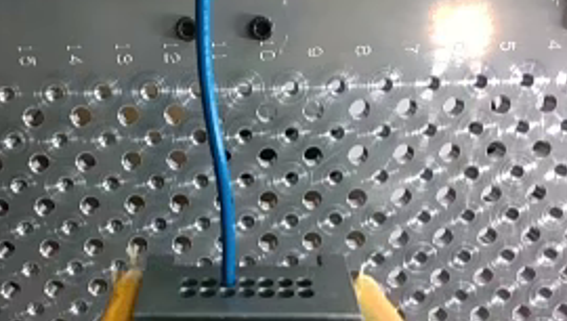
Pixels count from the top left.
Does the gap between the lens and point x=11, y=221 exceed 60 cm?
=> Nope.
Give the 3D distance separating point x=530, y=110 and point x=278, y=181. Answer in a sentence.
=> It's about 11.3 cm.
In this picture, how far from the camera is point x=278, y=181? Tell me briefly.
=> 28.2 cm from the camera.
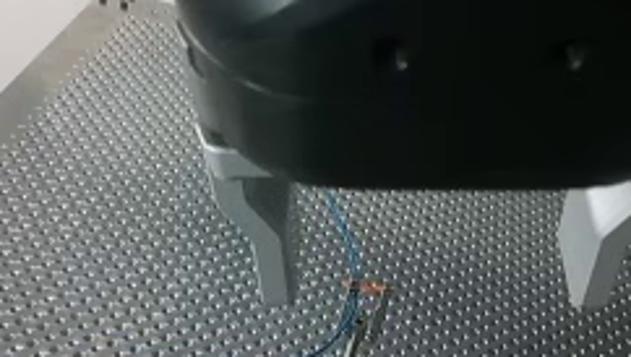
Does the gap between the lens and point x=507, y=342 exceed 200 cm?
=> Nope.
Give the 3D distance separating point x=89, y=100 and point x=155, y=45. Answer in a sentence.
=> It's about 15.7 cm.
In this picture, how far from the camera is point x=48, y=29? Tell me briefly.
=> 184.1 cm from the camera.
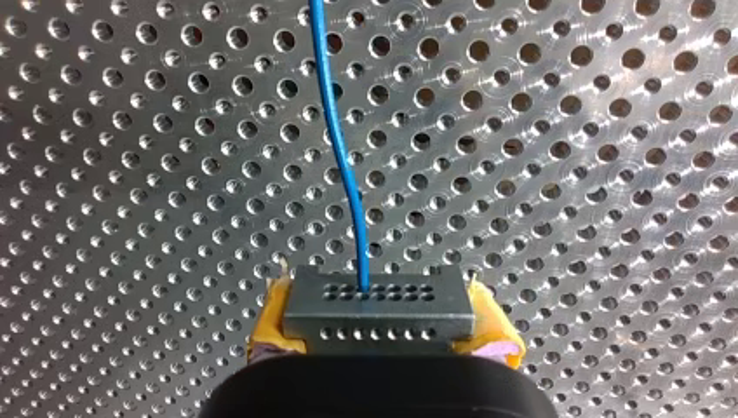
Does the gap between the lens and the connector @ x=378, y=305 exceed 7 cm?
=> Yep.
Give the 3D distance separating the connector @ x=378, y=305 and point x=56, y=347. Answer in a sentence.
=> It's about 30.7 cm.
In this picture, how far from the camera is point x=408, y=262? Tell me briefly.
=> 26.9 cm from the camera.
